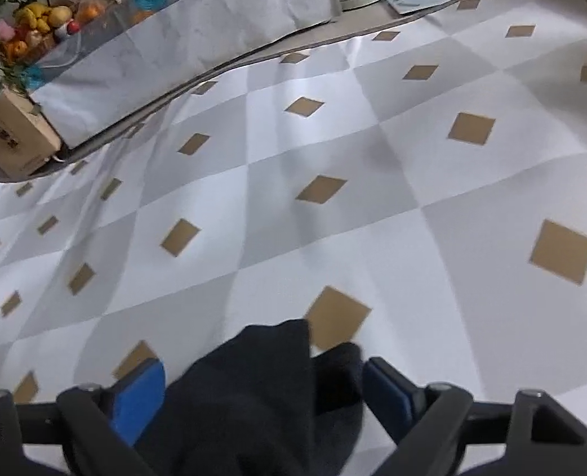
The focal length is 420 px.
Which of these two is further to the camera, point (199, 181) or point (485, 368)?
point (199, 181)

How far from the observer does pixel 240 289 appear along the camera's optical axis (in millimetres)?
351

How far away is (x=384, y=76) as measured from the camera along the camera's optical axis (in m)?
0.573

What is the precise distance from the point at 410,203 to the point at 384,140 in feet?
0.432

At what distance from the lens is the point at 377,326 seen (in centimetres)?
27.2

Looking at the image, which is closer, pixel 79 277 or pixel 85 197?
pixel 79 277

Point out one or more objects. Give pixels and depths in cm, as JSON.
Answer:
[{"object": "cardboard box", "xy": [14, 133], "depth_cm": 137.7}, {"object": "long counter", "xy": [197, 26], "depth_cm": 135.7}]

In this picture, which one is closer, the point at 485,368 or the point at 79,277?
the point at 485,368

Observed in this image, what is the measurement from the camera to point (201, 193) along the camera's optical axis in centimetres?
51.6

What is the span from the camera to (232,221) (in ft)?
1.509

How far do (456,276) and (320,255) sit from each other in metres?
0.114

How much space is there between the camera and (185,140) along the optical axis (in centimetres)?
62.4

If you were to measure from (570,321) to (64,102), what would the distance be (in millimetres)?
1737

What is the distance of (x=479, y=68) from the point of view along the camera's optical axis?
47.3 centimetres

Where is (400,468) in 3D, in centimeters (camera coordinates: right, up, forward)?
(1.9, -3.8, 6.1)

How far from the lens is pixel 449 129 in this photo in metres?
0.410

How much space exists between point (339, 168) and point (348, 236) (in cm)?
13.2

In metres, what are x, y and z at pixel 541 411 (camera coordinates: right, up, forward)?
(0.057, -0.038, 0.078)
